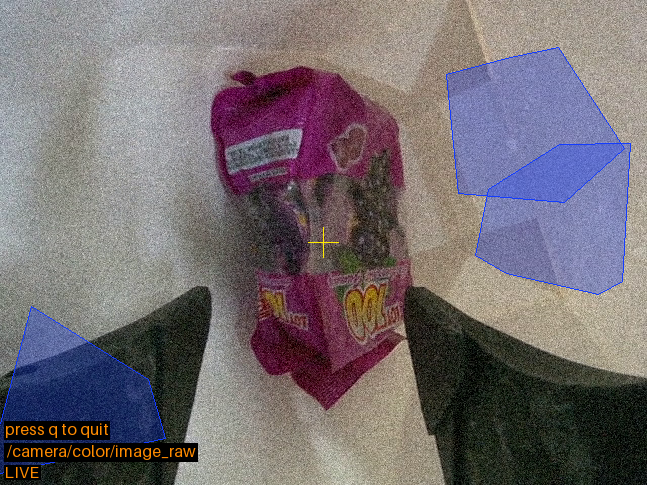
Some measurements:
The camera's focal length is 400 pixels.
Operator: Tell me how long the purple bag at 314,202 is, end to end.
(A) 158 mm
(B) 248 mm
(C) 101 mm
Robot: A
